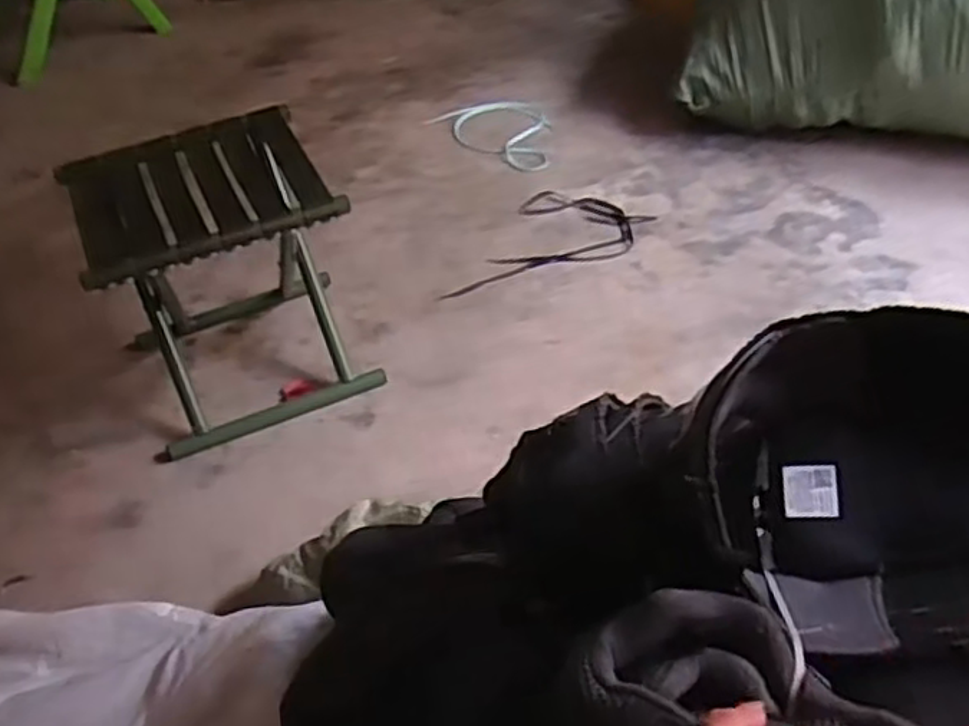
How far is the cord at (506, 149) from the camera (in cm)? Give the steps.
Opposite edges: (432, 117), (547, 167)
Actual size ~ 23.7 cm
Apparent size = sqrt((547 - 432)**2 + (167 - 117)**2) = 125 px
Focal length ~ 870 px
Distance from the camera = focal length * actual size / apparent size = 870 * 23.7 / 125 = 165.0 cm
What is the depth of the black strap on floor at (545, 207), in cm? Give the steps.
Opposite edges: (439, 298), (630, 249)
Actual size ~ 32.3 cm
Apparent size = sqrt((630 - 439)**2 + (298 - 249)**2) = 197 px
Distance from the camera = focal length * actual size / apparent size = 870 * 32.3 / 197 = 142.6 cm
